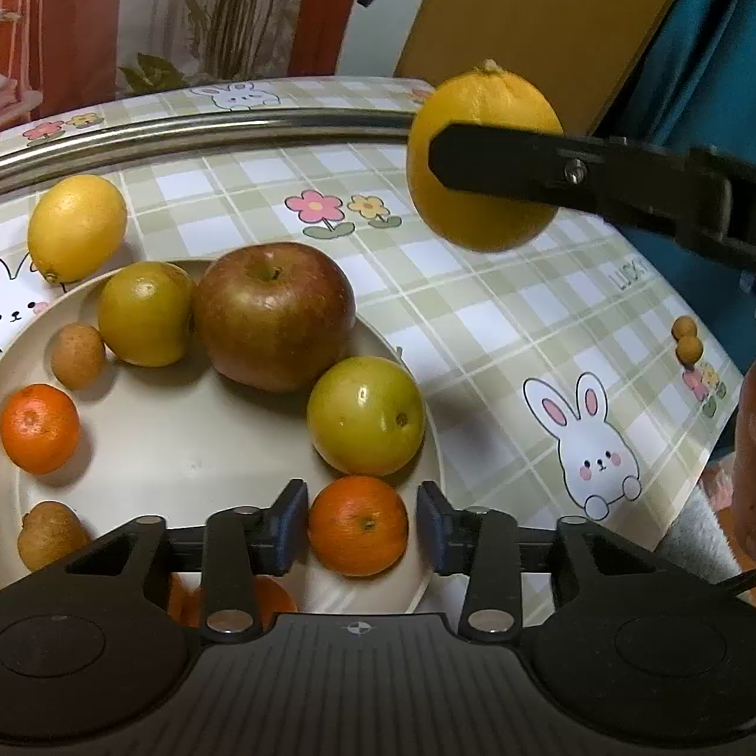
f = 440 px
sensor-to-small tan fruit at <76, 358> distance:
15.8 cm
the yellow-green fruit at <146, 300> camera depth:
16.0 cm
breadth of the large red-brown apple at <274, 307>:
6.3 cm
